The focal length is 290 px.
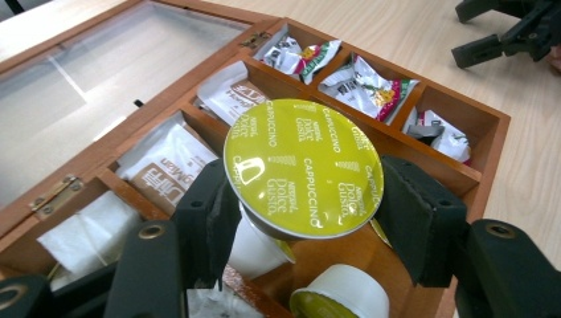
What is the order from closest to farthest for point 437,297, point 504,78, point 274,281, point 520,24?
point 437,297 < point 274,281 < point 520,24 < point 504,78

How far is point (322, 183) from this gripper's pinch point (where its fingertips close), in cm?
2.8

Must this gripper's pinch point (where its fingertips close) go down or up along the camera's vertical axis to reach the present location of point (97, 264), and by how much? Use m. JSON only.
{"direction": "down", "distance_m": 0.044}

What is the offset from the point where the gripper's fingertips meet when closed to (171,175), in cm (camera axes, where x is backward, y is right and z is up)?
(-6.2, -7.7, -0.3)

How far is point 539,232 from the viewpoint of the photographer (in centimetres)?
20.6

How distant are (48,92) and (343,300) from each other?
0.951 ft

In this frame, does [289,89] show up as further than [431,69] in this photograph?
No

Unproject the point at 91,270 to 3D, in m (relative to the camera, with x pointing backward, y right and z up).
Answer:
(-0.138, -0.092, -0.054)

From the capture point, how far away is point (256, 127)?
0.09m

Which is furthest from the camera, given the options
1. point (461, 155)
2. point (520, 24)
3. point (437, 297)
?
point (520, 24)

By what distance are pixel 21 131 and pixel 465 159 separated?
0.34 metres

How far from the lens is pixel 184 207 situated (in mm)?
71

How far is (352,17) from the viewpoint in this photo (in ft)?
1.15

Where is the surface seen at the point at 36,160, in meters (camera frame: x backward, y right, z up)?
(-0.214, -0.183, -0.001)

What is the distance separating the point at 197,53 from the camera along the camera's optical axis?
0.29 metres

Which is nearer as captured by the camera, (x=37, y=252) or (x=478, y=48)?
(x=37, y=252)

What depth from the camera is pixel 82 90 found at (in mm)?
255

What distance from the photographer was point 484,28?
0.35 metres

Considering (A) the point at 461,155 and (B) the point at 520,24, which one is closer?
(A) the point at 461,155

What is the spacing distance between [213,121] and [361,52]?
5.25 inches

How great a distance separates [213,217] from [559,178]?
29.3cm

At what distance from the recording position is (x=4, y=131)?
0.735 ft

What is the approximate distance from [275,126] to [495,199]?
213 millimetres

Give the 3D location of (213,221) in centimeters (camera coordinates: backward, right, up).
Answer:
(-7.1, -1.7, -1.6)

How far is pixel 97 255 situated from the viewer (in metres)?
0.14

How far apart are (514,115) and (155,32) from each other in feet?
1.21

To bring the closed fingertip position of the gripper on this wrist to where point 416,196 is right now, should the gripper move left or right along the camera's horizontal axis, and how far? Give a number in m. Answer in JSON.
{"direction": "right", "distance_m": 0.027}
